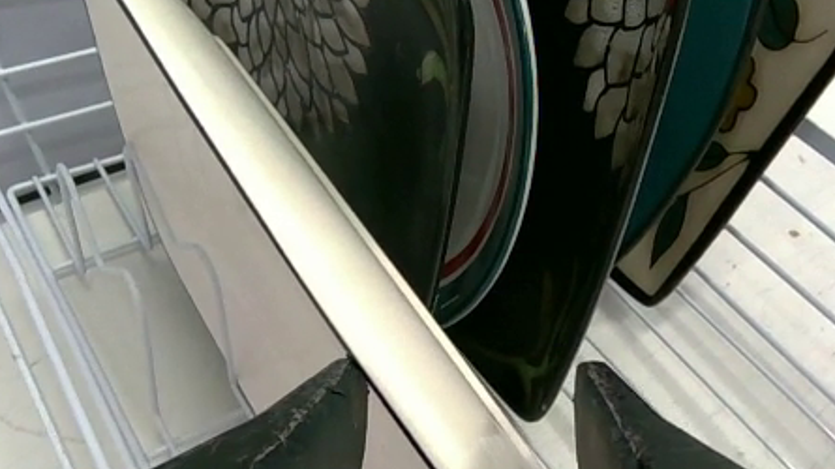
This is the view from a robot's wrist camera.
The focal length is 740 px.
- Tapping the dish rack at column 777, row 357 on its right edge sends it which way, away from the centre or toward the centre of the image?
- Toward the centre
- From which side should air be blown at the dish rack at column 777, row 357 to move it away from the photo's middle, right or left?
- Left
